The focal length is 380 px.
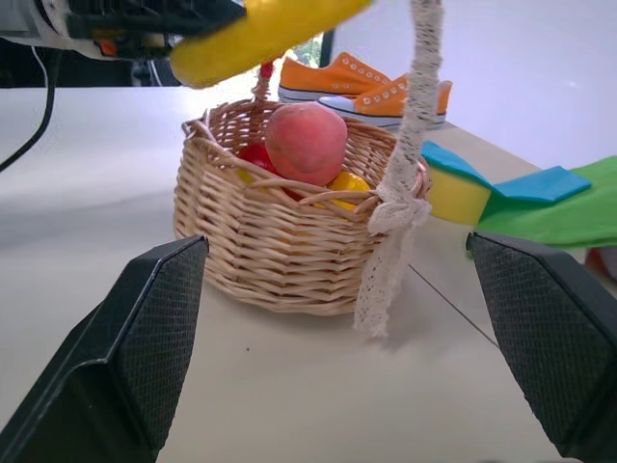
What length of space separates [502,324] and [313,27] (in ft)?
0.541

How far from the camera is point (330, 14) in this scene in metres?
0.183

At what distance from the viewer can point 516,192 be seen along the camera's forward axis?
419mm

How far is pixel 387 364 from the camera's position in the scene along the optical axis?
0.261 m

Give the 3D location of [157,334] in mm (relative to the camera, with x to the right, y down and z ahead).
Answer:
(-26, 19, 68)

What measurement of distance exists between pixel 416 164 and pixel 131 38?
0.176 metres

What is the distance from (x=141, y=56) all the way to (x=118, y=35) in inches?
0.90

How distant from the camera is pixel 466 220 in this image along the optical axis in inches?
17.61

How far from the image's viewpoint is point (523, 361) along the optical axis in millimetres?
77

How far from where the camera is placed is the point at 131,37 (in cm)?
21.1

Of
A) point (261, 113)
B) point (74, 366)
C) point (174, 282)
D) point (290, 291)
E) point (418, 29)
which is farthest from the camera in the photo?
point (261, 113)

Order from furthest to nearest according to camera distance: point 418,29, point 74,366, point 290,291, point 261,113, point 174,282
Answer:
point 261,113 → point 290,291 → point 418,29 → point 174,282 → point 74,366

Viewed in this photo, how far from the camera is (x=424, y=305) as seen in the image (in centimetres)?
32.0

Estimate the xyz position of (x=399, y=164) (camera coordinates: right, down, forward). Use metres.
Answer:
(0.055, -0.038, 0.218)

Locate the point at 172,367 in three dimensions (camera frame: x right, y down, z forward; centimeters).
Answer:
(-2.6, 2.7, 7.4)

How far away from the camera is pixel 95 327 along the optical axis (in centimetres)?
6.0

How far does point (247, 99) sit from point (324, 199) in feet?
0.580

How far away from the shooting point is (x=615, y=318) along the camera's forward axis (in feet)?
0.197

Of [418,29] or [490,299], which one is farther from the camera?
[418,29]

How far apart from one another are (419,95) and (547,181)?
0.327 metres

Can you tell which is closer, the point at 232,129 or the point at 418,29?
the point at 418,29

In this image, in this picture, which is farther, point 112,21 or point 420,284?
point 420,284

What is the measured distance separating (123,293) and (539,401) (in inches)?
3.13
